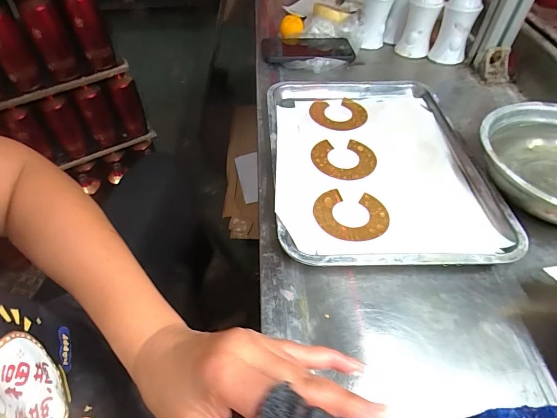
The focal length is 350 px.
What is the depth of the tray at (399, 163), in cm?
45.0
